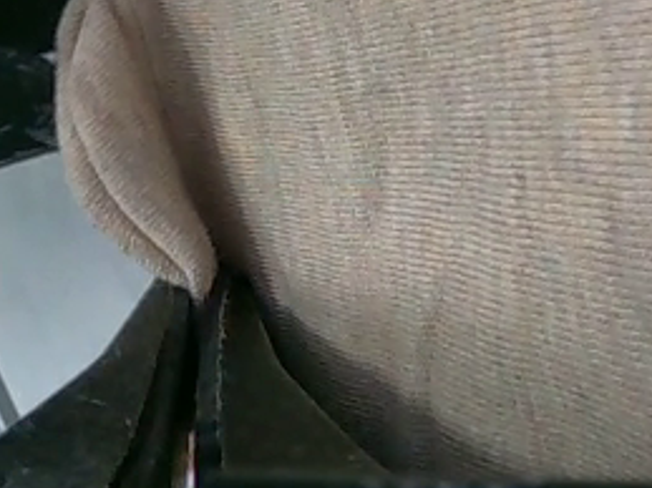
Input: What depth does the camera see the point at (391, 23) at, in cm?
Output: Approximately 10.6 cm
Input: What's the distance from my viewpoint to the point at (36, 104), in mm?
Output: Approximately 137 mm
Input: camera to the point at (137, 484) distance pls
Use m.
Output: Approximately 0.073 m
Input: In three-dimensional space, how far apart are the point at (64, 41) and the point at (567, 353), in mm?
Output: Approximately 87 mm
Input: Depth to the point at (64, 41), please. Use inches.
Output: Approximately 5.7 in
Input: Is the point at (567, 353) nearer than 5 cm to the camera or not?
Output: No
